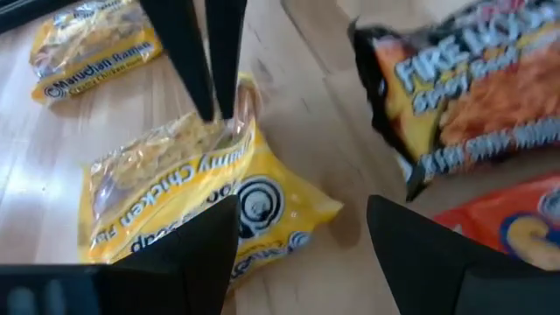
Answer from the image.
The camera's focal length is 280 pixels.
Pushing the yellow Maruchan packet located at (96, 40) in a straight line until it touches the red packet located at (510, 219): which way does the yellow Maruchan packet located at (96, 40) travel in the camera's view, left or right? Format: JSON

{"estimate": "right"}

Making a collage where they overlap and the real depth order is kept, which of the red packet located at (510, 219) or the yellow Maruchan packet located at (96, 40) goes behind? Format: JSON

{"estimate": "the yellow Maruchan packet"}

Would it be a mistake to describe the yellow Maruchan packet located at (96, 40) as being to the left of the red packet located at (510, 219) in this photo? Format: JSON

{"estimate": "no"}

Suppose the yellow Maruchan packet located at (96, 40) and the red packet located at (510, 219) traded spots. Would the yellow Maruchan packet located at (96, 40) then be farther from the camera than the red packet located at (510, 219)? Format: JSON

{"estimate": "no"}

